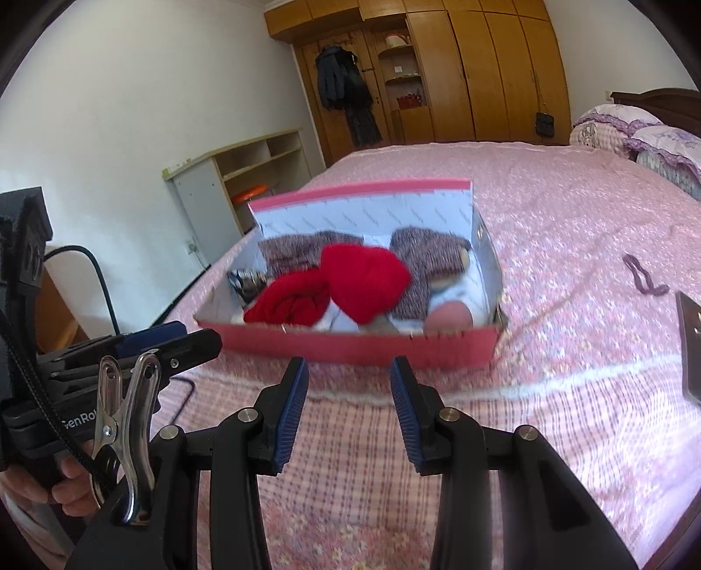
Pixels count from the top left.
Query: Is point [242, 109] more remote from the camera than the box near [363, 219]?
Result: yes
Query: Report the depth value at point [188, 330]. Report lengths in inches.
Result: 12.3 in
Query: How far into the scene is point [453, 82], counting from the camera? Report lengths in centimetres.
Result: 199.1 cm
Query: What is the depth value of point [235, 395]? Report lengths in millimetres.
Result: 226 mm
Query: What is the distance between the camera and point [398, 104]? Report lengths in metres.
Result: 2.514 m
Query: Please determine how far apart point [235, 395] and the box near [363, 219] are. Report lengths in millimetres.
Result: 238 mm
